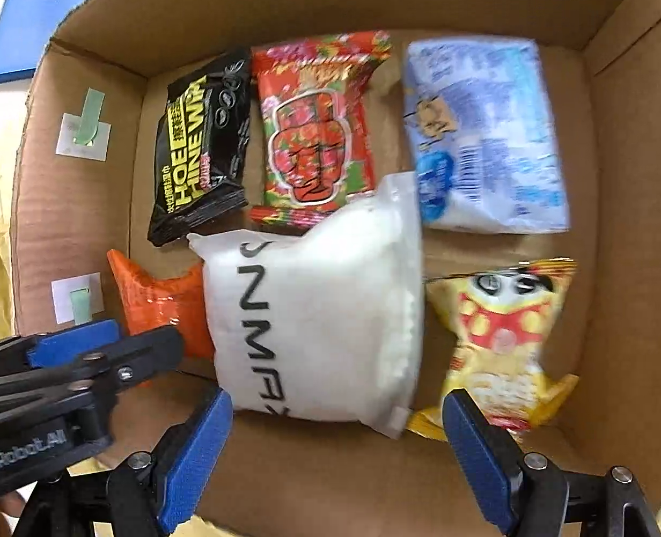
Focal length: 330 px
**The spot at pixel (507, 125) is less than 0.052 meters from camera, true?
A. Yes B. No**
B.

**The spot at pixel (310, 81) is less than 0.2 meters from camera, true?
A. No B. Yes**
B.

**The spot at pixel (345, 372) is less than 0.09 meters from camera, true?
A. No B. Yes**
A.

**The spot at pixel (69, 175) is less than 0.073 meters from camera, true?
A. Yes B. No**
B.

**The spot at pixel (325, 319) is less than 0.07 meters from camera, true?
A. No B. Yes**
A.

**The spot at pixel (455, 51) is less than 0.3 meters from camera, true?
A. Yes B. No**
A.

